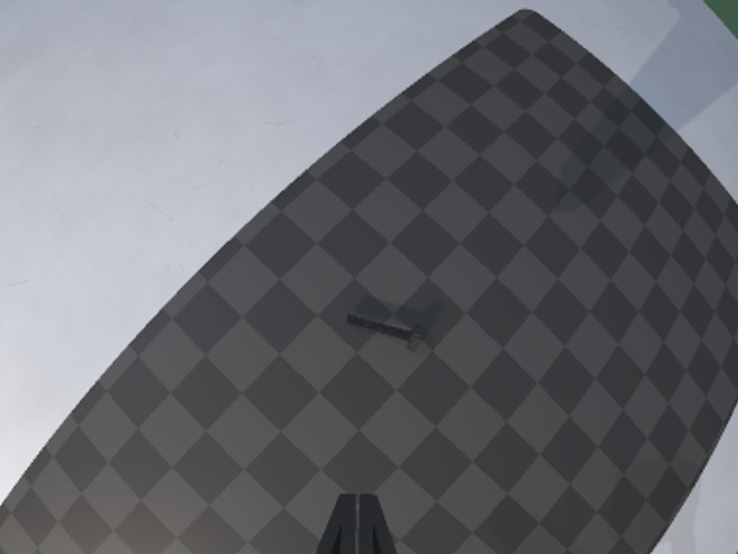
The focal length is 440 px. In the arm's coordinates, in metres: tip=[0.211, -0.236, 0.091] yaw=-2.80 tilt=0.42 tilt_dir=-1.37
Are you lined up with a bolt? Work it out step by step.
Bolt: pixel (389, 331)
Where the gripper would land: (346, 464)
Error right in the image: about 0.016 m
Error up in the image: about 0.058 m
Image right, in the arm's axes = (cos(yaw), sin(yaw)) = (cos(-2.80), sin(-2.80)) = (-0.942, -0.335)
Image up, in the arm's axes = (-sin(yaw), cos(yaw)) = (0.335, -0.942)
Move = error right * image right + error up * image up = 0.016 * (-0.942, -0.335) + 0.058 * (0.335, -0.942) = (0.004, -0.060) m
New position = tip + move = (0.211, -0.236) + (0.004, -0.060) = (0.215, -0.296) m
Length of the move = sqrt(0.004^2 + (-0.060)^2) = 0.060 m
Lined up (within 0.02 m)? 0.060 >= 0.02, so no
